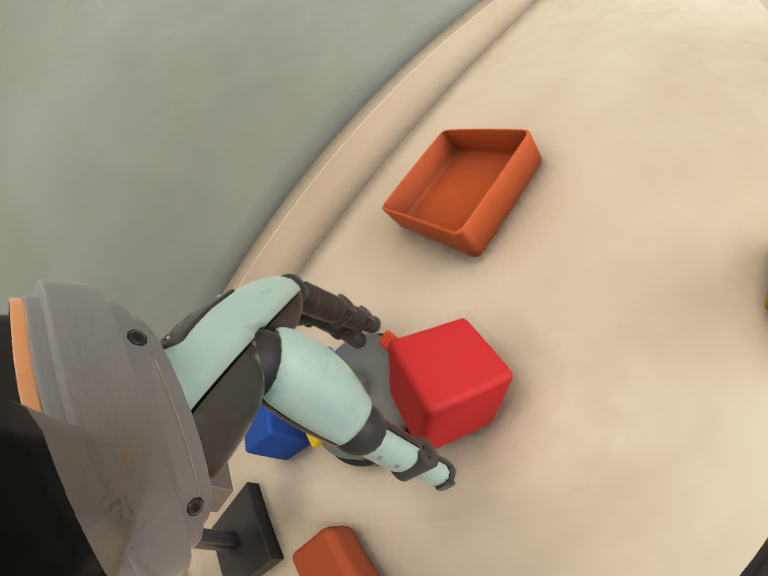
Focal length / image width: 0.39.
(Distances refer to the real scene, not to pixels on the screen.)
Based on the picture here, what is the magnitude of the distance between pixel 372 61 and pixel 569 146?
387 millimetres

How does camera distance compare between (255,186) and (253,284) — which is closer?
(253,284)

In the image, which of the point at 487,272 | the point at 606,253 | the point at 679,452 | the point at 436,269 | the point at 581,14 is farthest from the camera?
the point at 581,14

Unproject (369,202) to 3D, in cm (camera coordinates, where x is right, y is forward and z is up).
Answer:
(-2.0, 40.3, 11.8)

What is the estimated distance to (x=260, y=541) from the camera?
20.6 centimetres

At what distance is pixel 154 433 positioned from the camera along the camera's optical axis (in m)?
0.029

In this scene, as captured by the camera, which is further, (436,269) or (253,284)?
(436,269)

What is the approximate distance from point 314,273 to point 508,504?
0.357 m

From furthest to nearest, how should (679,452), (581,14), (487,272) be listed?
(581,14), (487,272), (679,452)

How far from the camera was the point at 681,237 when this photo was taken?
4.74 inches

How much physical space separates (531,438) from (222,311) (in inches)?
6.48

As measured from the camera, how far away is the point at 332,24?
0.359 meters

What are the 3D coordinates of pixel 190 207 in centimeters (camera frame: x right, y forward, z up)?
(-29.6, 38.1, 12.3)

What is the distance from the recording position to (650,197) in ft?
0.475

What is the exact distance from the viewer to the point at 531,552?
0.103 metres

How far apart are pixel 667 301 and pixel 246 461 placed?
1.457 feet

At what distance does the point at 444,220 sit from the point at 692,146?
0.242 meters

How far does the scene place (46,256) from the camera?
0.260 metres

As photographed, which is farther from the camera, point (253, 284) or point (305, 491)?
point (305, 491)

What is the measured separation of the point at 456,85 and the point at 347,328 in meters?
0.470

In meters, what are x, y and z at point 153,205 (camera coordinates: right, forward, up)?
(-0.349, 0.348, 0.125)

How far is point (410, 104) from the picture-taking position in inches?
16.53

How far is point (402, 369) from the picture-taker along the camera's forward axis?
0.142 metres
